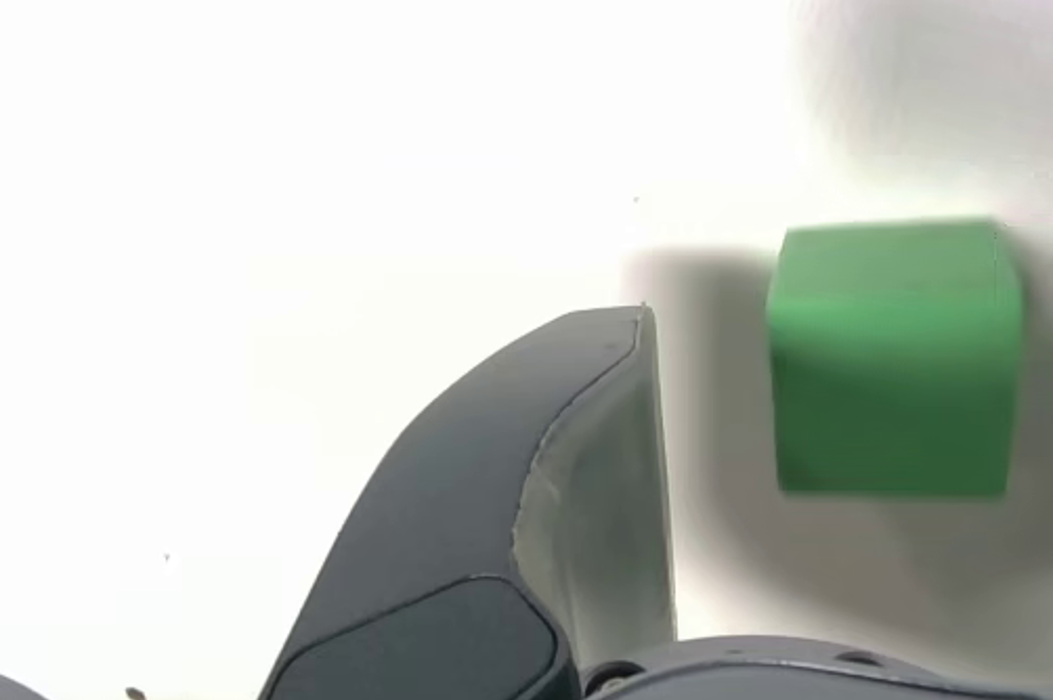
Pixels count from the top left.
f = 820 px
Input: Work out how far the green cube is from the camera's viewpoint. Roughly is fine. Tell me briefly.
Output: I'd estimate 131 millimeters.
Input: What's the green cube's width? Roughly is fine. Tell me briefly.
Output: Something like 39 millimeters.
